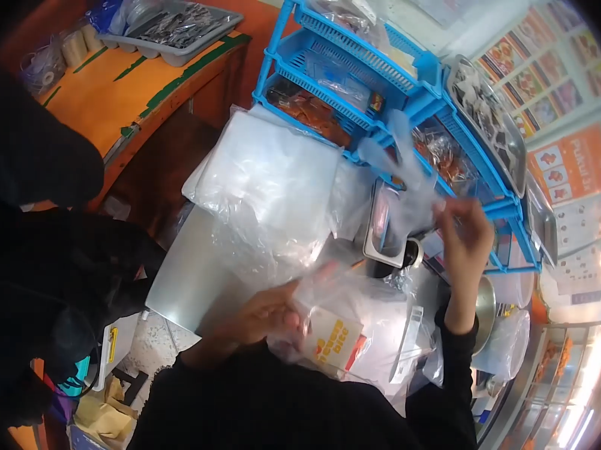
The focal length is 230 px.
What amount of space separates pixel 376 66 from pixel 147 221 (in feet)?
3.92

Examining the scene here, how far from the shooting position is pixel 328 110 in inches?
22.85

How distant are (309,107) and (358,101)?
0.521 feet

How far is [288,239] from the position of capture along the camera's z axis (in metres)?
0.46

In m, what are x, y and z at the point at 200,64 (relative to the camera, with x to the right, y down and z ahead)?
(-0.276, -0.451, 0.484)

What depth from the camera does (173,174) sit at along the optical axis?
1122 millimetres

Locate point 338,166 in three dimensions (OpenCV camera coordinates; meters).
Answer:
(0.087, -0.133, 0.506)

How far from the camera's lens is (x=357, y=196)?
50.6 cm

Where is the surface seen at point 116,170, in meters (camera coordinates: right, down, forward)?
(-0.459, -0.144, 0.431)

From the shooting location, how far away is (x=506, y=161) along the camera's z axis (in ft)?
1.12

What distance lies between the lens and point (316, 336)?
35.6 cm

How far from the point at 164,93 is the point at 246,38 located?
0.33 metres

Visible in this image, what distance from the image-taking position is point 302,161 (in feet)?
1.56

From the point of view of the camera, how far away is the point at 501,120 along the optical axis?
0.33m

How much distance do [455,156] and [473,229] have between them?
17.92 inches

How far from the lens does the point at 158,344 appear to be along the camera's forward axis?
971 millimetres
